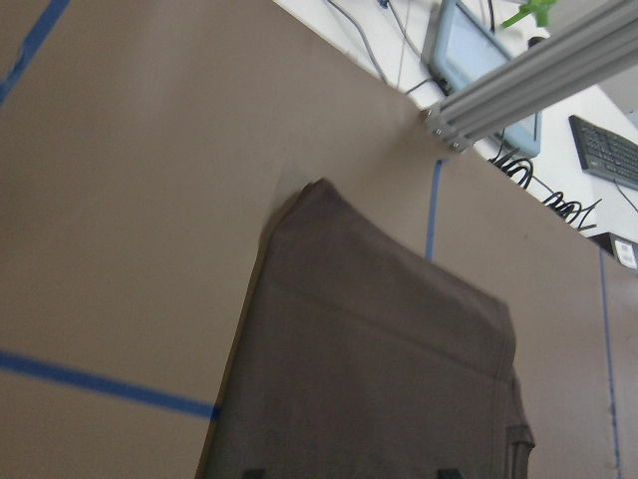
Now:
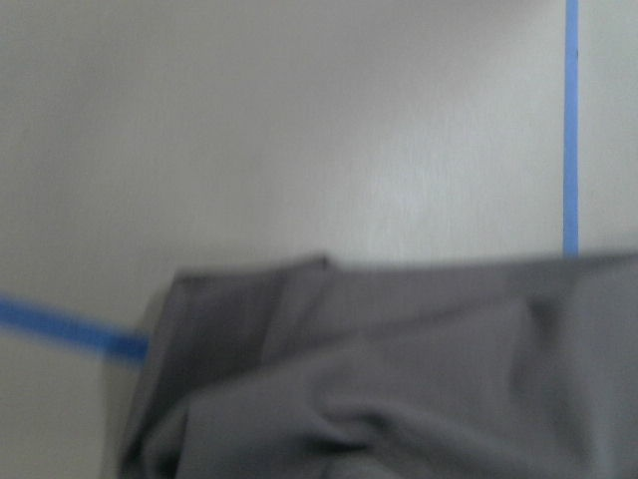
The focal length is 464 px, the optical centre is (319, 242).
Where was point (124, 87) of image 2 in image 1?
[197, 264]
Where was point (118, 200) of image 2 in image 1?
[197, 338]
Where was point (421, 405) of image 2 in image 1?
[344, 452]
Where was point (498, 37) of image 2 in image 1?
[394, 223]
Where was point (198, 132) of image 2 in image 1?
[237, 292]
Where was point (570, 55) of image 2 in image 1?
[430, 233]
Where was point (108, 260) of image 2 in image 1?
[193, 376]
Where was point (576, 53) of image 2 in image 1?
[433, 232]
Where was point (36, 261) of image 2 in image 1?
[157, 379]
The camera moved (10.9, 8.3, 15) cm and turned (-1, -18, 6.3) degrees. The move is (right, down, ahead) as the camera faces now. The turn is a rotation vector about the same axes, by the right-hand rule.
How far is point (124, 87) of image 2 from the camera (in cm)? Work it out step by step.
In image 1: (197, 264)
Lens distortion: small
Corrected for the turn = (197, 264) rotated by (1, 18, -6.3) degrees = (348, 260)
Parallax in x = 348 - 124 = 224 px
Pixels from centre = 348 - 319 = 29 px
Depth = (focal length * move right - pixels from centre * move ahead) / parallax = (464 * 10.9 - 29 * 15) / 224 = (5057.6 - 435) / 224 = 4622.6 / 224 = 20.6 cm
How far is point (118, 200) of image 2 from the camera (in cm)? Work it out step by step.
In image 1: (197, 338)
Lens distortion: small
Corrected for the turn = (197, 338) rotated by (1, 18, -6.3) degrees = (356, 331)
Parallax in x = 356 - 118 = 238 px
Pixels from centre = 356 - 319 = 37 px
Depth = (focal length * move right - pixels from centre * move ahead) / parallax = (464 * 10.9 - 37 * 15) / 238 = (5057.6 - 555) / 238 = 4502.6 / 238 = 18.9 cm
